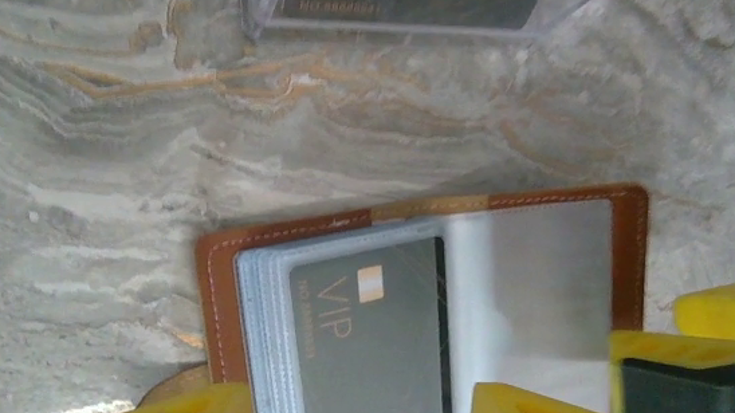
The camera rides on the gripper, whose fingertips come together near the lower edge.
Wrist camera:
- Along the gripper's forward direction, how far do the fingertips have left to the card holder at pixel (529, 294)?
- 9.2 cm
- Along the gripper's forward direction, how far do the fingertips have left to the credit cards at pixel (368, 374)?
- 6.3 cm
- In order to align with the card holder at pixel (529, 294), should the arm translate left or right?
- right
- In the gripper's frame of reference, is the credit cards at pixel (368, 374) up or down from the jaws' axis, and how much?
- down: 4.9 cm
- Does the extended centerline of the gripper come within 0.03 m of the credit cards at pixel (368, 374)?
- no
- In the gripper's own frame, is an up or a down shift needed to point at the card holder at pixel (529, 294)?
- down
